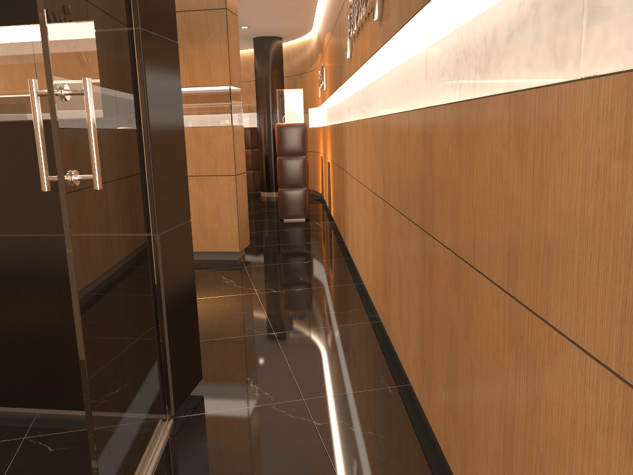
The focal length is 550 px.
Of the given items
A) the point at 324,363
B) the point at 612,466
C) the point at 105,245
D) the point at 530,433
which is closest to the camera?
the point at 612,466

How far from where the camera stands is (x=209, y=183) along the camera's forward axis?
5862 millimetres

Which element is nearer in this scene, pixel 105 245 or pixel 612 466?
pixel 612 466

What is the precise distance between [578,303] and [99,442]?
1.46 metres

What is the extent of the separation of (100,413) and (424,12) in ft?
6.28

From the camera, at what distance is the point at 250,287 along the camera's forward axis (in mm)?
4935

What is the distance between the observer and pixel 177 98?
8.75ft

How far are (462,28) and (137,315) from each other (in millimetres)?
1593

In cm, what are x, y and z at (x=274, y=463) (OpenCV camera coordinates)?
(-18, 95, 231)

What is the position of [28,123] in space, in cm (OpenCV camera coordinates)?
(-128, -51, 244)

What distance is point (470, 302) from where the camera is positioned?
1758 millimetres

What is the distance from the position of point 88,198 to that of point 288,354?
6.57ft

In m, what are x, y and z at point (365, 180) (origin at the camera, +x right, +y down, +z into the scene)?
(0.38, -0.45, 4.27)

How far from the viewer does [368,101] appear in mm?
3976

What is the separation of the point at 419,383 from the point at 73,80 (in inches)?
75.0

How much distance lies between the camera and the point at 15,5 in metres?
2.34

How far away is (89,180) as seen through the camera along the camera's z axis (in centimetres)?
161

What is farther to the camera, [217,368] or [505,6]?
[217,368]

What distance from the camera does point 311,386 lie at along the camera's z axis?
9.81ft

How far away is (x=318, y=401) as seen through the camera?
2821 millimetres

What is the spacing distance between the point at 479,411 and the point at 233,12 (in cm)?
514

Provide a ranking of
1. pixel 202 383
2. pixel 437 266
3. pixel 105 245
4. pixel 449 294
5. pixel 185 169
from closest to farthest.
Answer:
pixel 105 245 → pixel 449 294 → pixel 437 266 → pixel 185 169 → pixel 202 383

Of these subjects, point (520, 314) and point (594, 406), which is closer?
point (594, 406)
